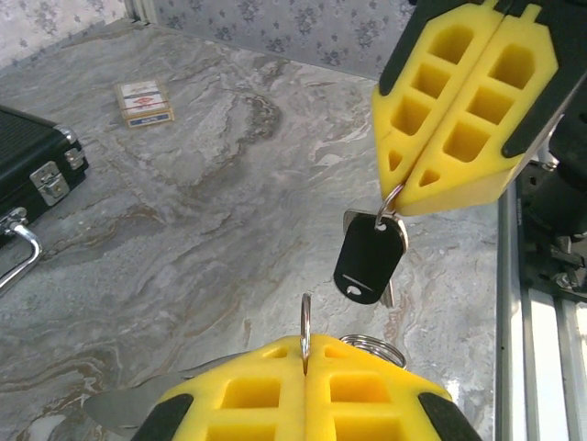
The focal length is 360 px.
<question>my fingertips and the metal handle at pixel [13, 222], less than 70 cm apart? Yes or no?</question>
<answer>yes</answer>
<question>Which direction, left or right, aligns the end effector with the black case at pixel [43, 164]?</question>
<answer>left</answer>
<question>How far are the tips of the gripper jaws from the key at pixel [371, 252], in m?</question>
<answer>0.049 m</answer>
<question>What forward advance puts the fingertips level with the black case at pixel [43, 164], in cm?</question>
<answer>25.1 cm</answer>
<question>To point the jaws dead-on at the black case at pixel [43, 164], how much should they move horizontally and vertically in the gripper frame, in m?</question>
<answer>left: 0.242 m, down: 0.024 m</answer>
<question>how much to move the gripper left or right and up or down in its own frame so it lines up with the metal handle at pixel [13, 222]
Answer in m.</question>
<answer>left: 0.254 m, down: 0.064 m</answer>
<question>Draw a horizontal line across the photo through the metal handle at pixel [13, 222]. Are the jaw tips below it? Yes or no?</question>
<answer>yes</answer>
